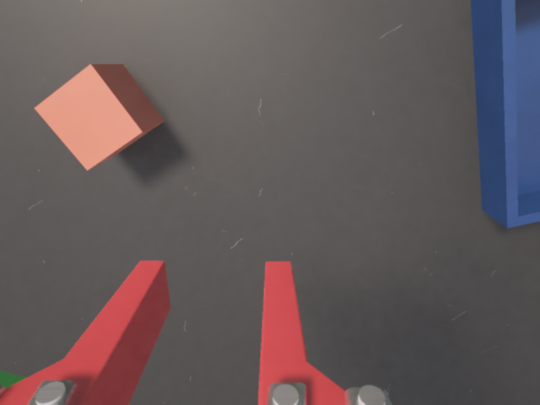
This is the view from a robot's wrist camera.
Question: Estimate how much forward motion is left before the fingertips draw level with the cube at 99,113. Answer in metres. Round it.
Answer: Counting only the direction the gripper points, the cube at 99,113 is ahead of the jaw tips by 0.11m.

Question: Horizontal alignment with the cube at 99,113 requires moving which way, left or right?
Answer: To line up with the cube at 99,113, the gripper must shift left.

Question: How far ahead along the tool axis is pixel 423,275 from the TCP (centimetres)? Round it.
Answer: The forward distance from the fingertips along the gripper's axis to pixel 423,275 is 15cm.

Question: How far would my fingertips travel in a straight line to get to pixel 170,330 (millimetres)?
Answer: Measured at the fingertips, my distance to pixel 170,330 is 231mm.

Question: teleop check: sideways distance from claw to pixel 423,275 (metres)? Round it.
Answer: The lateral move that lines the hand up with pixel 423,275 is 0.14m right.

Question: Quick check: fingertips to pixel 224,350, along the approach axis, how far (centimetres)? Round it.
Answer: In the pointing direction, the distance still to close between the jaws and pixel 224,350 is 15cm.

